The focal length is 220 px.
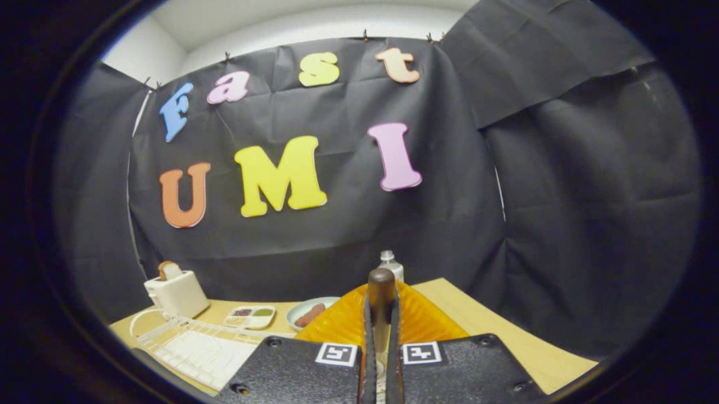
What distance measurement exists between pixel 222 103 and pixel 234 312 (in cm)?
99.8

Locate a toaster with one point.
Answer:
(178, 292)

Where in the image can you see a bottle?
(389,264)

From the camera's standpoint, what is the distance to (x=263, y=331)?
0.430 meters

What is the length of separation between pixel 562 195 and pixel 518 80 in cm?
53.1

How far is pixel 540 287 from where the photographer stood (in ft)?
1.892

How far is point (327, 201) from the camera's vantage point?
0.800 meters

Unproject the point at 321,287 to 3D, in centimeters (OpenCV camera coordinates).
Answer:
(-14.7, 36.3, 75.0)

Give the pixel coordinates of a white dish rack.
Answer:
[203, 351]

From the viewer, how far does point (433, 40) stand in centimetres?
92.1

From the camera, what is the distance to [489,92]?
708mm

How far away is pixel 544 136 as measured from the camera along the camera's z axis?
1.702 feet

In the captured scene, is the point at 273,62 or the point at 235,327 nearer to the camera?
the point at 235,327

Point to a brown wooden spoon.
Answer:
(381, 290)

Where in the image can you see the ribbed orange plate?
(416, 321)

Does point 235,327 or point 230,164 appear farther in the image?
point 230,164

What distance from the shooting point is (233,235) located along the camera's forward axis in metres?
0.737

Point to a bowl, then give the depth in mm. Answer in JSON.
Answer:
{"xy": [309, 313], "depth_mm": 539}

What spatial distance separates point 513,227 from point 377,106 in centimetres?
84.2

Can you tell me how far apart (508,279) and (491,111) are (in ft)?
2.892

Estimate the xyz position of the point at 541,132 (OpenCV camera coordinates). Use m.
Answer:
(0.637, -0.282, 0.531)

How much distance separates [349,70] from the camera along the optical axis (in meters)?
0.883

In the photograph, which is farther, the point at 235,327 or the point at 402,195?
the point at 402,195
